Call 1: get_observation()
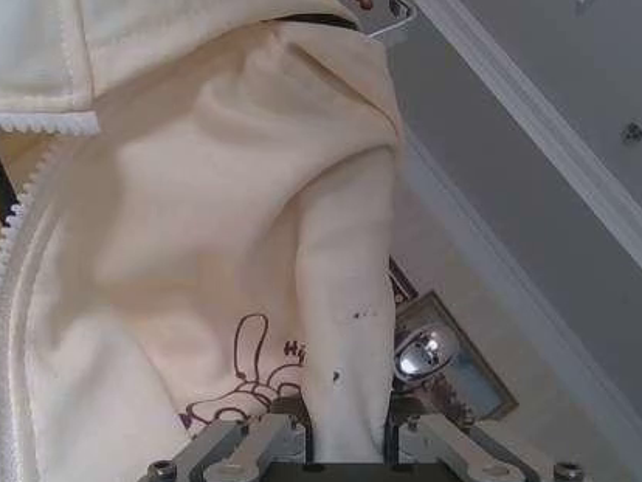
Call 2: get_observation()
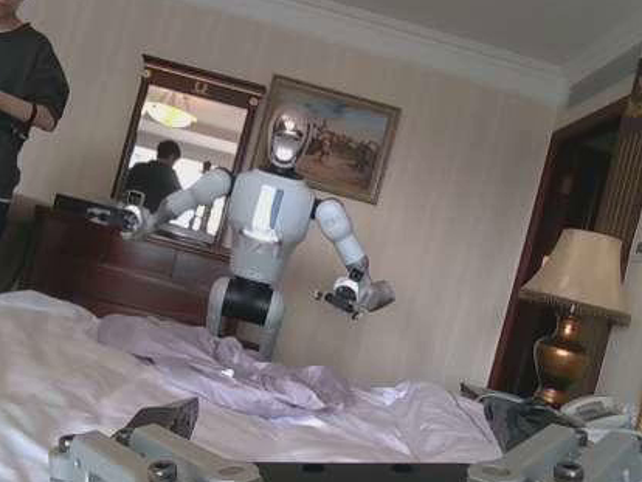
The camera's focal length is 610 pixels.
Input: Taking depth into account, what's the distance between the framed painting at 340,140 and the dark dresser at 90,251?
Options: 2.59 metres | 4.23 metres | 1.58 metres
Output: 1.58 metres
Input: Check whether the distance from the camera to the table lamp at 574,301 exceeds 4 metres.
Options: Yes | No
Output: No
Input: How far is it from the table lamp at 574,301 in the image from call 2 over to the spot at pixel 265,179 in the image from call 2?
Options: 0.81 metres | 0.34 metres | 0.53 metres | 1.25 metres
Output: 1.25 metres
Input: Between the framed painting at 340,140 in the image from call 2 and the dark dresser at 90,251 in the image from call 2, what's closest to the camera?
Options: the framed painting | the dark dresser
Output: the dark dresser
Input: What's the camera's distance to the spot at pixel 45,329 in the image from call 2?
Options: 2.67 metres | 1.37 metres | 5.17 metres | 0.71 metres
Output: 1.37 metres
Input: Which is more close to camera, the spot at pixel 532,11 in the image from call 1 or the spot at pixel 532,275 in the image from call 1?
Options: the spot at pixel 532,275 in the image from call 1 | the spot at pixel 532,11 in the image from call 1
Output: the spot at pixel 532,11 in the image from call 1
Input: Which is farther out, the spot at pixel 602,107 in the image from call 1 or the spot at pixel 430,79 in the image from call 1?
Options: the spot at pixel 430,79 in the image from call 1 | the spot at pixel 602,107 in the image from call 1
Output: the spot at pixel 430,79 in the image from call 1
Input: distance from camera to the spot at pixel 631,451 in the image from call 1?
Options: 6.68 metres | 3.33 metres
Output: 3.33 metres
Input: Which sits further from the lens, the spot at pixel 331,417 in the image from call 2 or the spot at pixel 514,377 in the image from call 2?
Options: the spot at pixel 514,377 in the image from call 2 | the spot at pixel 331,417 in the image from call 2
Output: the spot at pixel 514,377 in the image from call 2
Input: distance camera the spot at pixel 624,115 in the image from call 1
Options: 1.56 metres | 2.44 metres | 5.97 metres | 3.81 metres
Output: 2.44 metres
